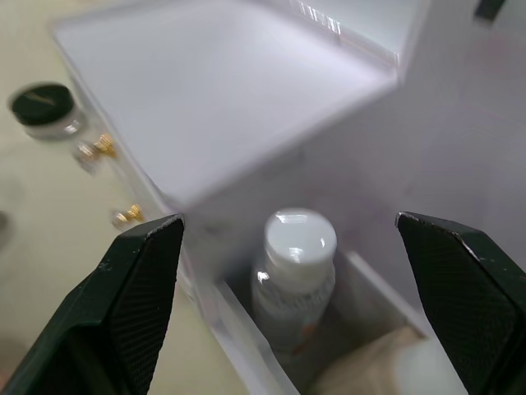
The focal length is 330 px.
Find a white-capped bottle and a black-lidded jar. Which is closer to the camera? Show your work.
White-capped bottle: pixel (294, 275), depth ~ 10.5 cm
Black-lidded jar: pixel (43, 109), depth ~ 28.8 cm
Comparison: 10.5 < 28.8
Closer: white-capped bottle
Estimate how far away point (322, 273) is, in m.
0.105
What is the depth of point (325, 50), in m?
0.171
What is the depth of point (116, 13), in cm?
19.3
